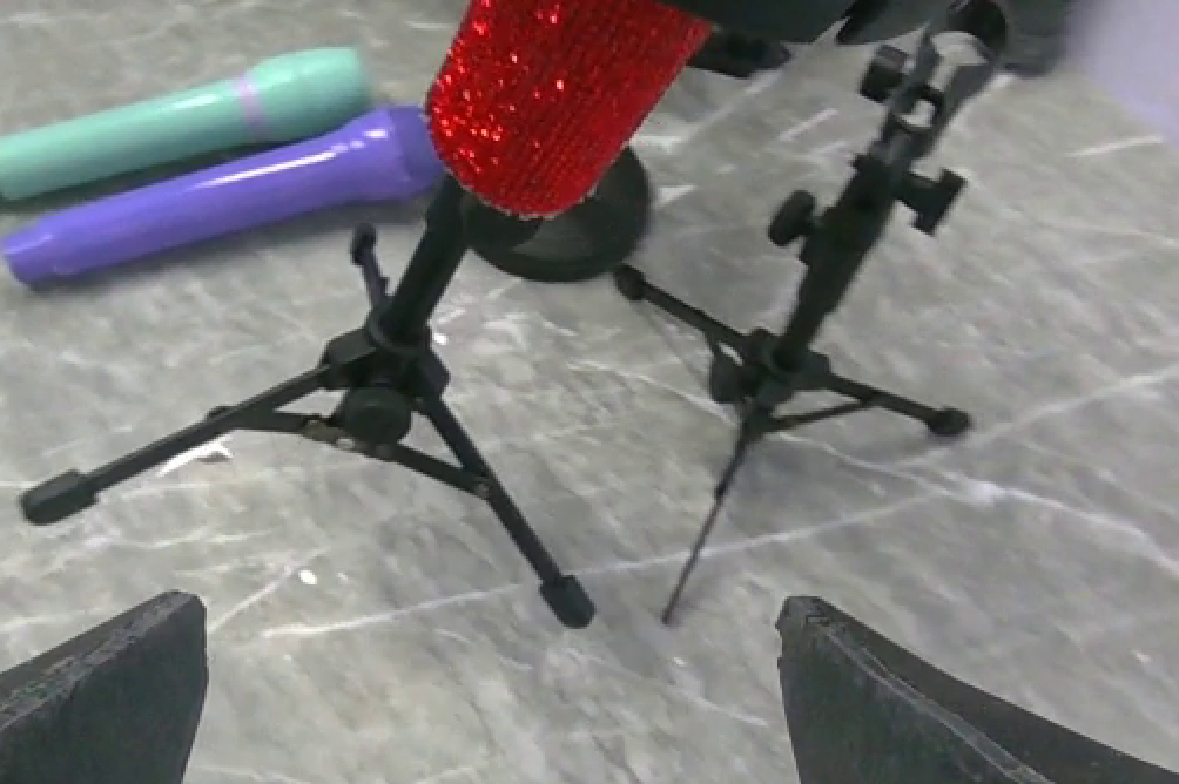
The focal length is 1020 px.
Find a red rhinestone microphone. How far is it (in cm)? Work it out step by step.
Location: (571, 50)
Opposite edges: (458, 29), (633, 135)
Apparent size = √((633 - 458)² + (135 - 29)²) = 205 px
Actual size ≈ 3.9 cm
Distance from the camera = focal length × actual size / apparent size = 1020 × 3.9 / 205 = 19.4 cm
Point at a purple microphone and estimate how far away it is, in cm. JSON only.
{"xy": [365, 163], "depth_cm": 52.3}
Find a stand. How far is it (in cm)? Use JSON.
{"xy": [379, 367], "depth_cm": 33.8}
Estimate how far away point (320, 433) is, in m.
0.359
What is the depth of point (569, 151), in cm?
19.8
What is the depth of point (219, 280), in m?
0.534
